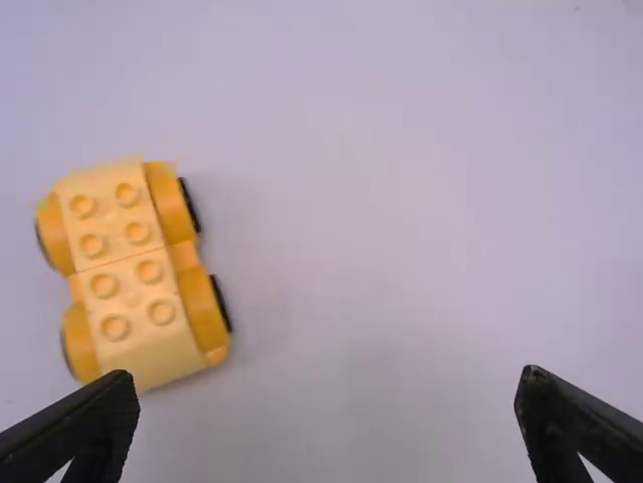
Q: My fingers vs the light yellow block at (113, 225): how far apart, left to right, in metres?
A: 0.080 metres to the left
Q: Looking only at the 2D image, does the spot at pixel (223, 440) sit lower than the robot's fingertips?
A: yes
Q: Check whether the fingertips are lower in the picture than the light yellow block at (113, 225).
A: yes
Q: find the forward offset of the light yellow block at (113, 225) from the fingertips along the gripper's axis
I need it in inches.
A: 2.6 inches
